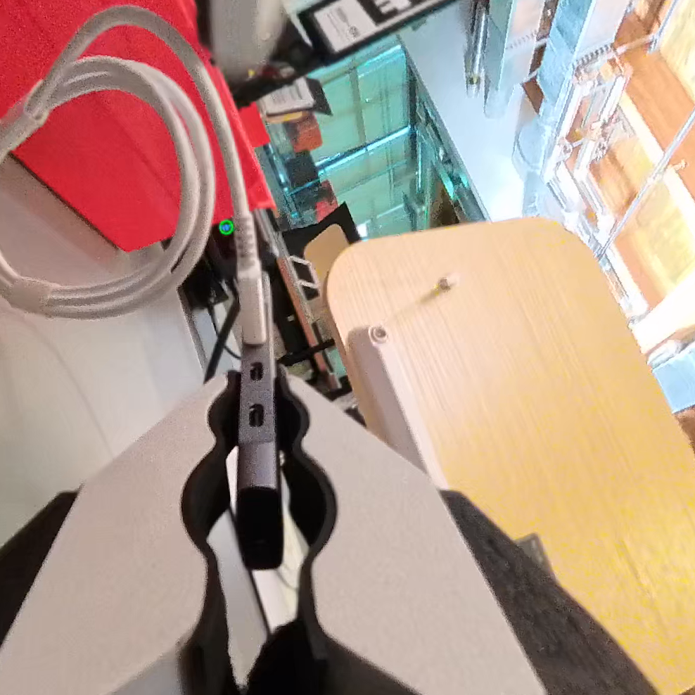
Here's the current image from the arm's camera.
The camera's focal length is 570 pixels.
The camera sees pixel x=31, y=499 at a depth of 16.8 cm.
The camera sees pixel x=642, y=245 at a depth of 551.5 cm.
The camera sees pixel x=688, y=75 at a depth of 442.1 cm.
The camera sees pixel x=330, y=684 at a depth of 6.5 cm.
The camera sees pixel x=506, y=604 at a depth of 7.4 cm.
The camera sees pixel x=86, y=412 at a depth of 23.0 cm.
